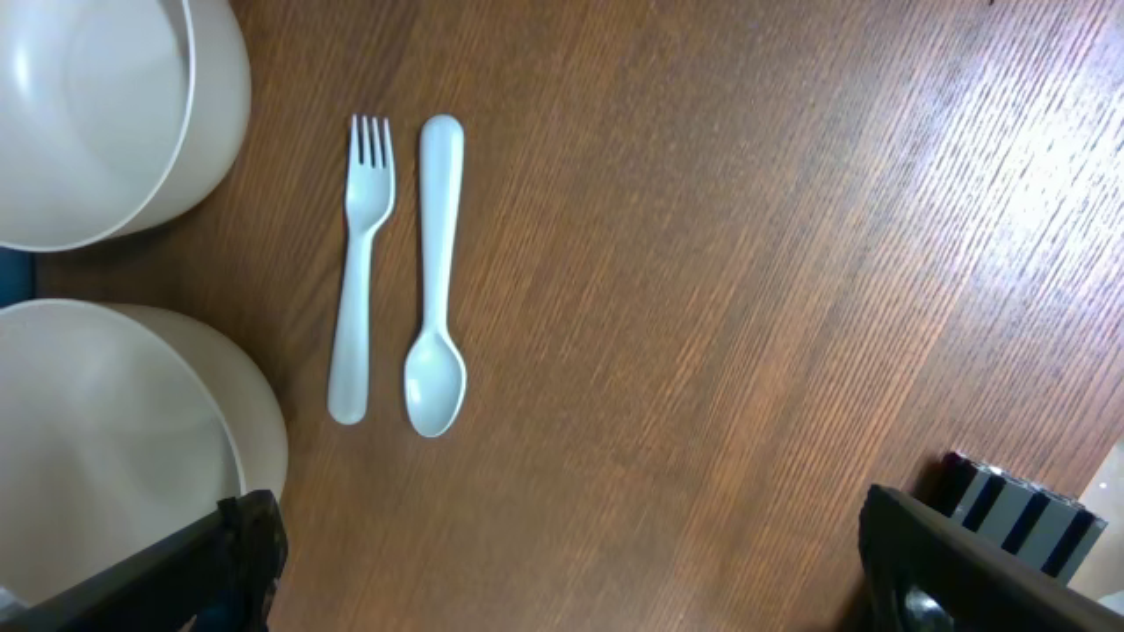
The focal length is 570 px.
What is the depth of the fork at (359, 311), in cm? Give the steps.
Physical span: about 16.2 cm
Edge pixels: (350, 424), (376, 118)
Span in pixels = sqrt((376 - 350)^2 + (424 - 118)^2) = 307 px
Distance = focal length * physical span / span in pixels = 570 * 16.2 / 307 = 30.1 cm
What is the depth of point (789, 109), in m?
0.261
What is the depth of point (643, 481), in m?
0.299
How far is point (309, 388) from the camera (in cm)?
31.6
